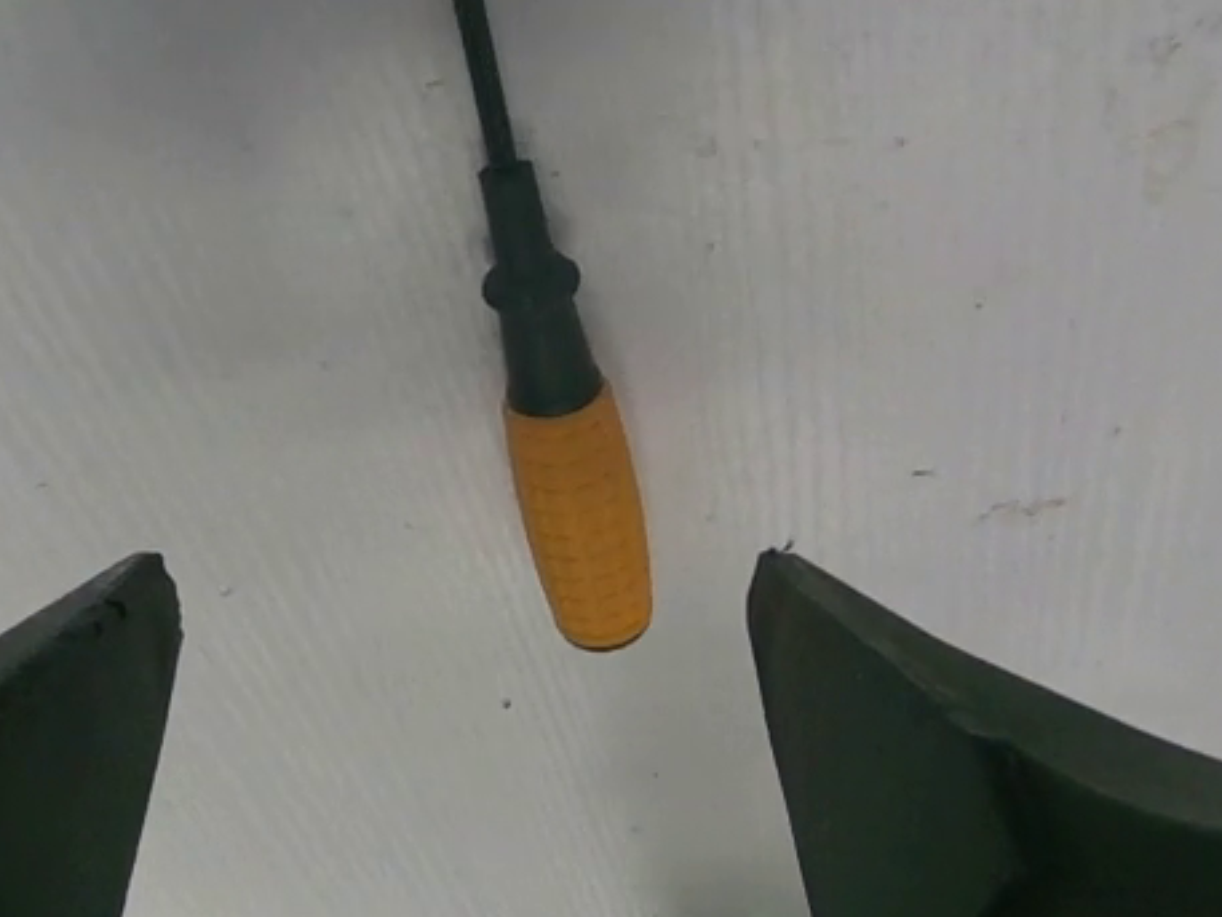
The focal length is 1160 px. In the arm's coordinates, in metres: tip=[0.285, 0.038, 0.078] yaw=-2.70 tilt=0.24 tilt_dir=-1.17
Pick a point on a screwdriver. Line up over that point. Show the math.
Screwdriver: pixel (581, 522)
Where the gripper would land: (467, 311)
Gap right in the image ≈ 0.019 m
Gap up in the image ≈ -0.032 m
Image right, in the arm's axes = (cos(yaw), sin(yaw)) = (cos(-2.70), sin(-2.70)) = (-0.904, -0.427)
Image up, in the arm's axes = (-sin(yaw), cos(yaw)) = (0.427, -0.904)
Move = gap right * image right + gap up * image up = 0.019 * (-0.904, -0.427) + (-0.032) * (0.427, -0.904) = (-0.031, 0.021) m
Goal = tip + move = (0.285, 0.038) + (-0.031, 0.021) = (0.254, 0.059) m
Length of the move = sqrt((-0.031)^2 + 0.021^2) = 0.037 m
Lined up before moving (within 0.02 m)? 0.037 >= 0.02, so no
